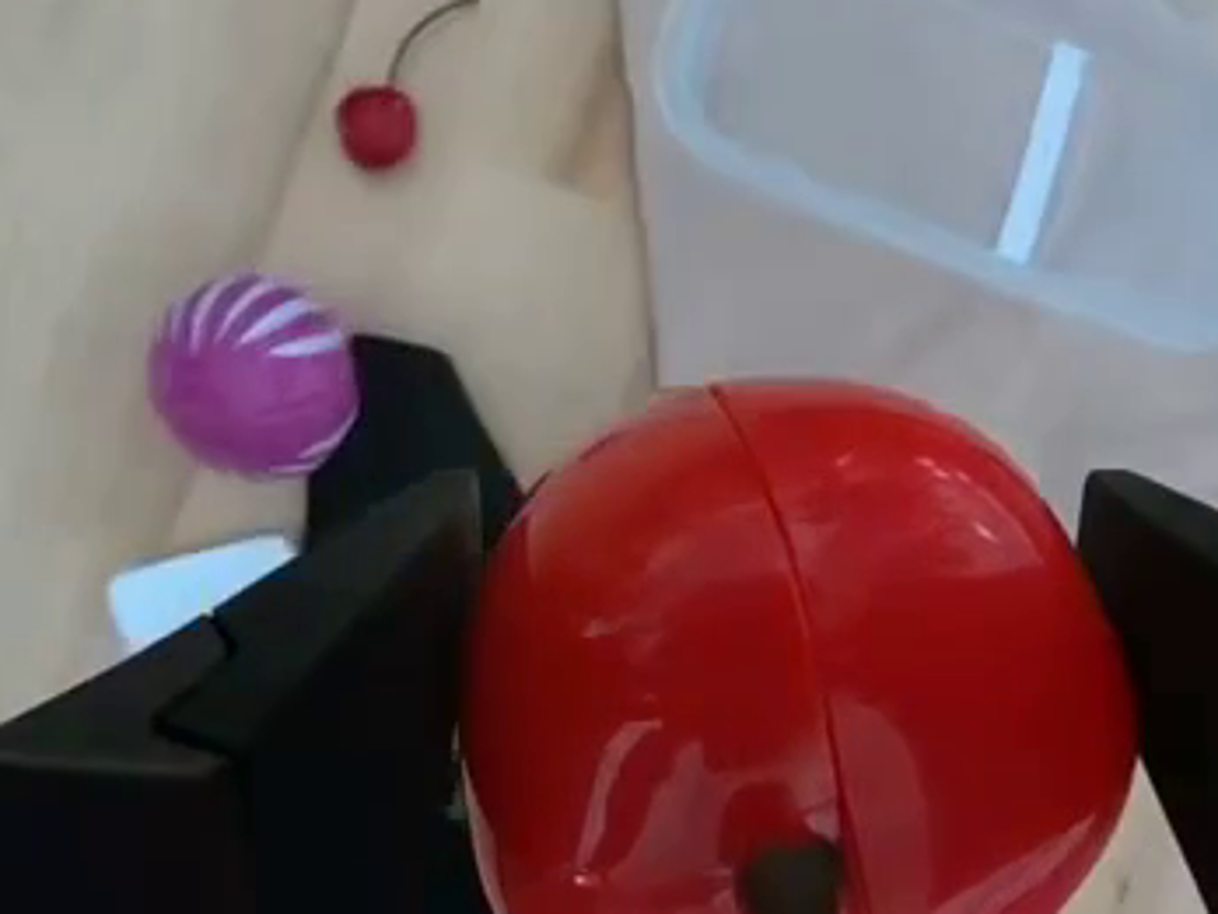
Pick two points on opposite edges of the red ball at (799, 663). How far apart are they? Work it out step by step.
Physical size ≈ 5.3 cm
Endpoints: (467, 663), (1121, 663)
Size in the image = 1121 - 467 = 654 px
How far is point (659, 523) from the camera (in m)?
0.087
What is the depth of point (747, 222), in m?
0.355
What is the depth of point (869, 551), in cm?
8.6
